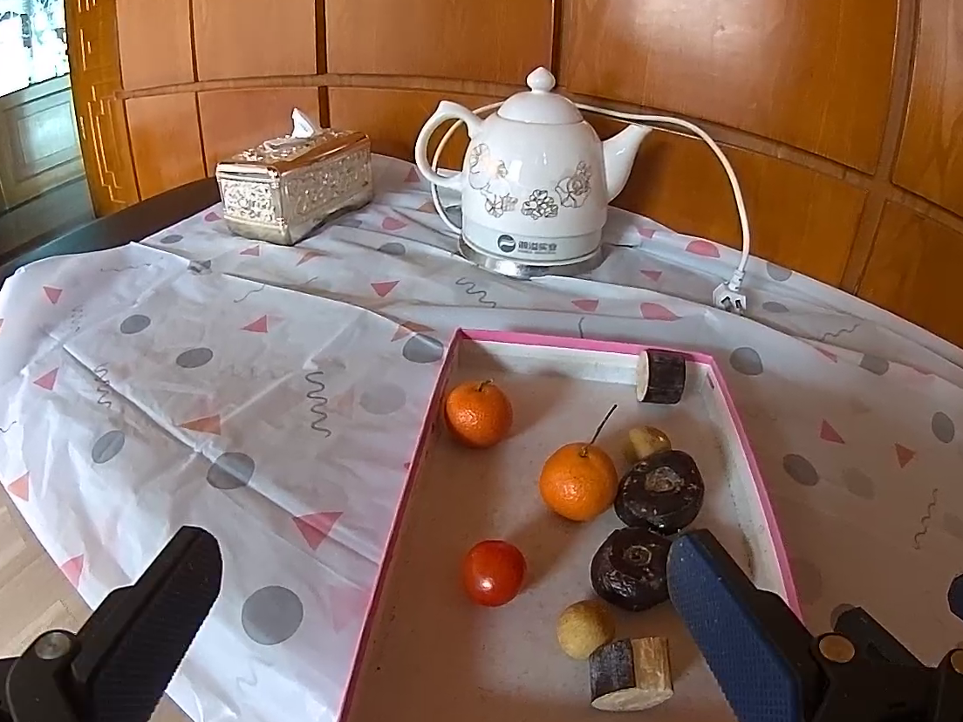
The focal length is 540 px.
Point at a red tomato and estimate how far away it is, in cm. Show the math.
Pixel: (492, 574)
Edges: (462, 573), (525, 573)
Apparent size = 525 − 462 = 63 px
True size ≈ 2.7 cm
Distance from the camera = focal length × true size ÷ apparent size = 540 × 2.7 ÷ 63 = 23.1 cm
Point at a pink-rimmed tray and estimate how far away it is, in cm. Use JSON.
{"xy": [395, 550], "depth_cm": 22.9}
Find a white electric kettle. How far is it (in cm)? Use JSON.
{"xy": [529, 184], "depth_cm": 45.6}
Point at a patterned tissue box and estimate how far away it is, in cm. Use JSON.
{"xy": [296, 194], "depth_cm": 55.7}
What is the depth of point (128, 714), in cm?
6.2
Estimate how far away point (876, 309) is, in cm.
43.5
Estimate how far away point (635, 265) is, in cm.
52.8
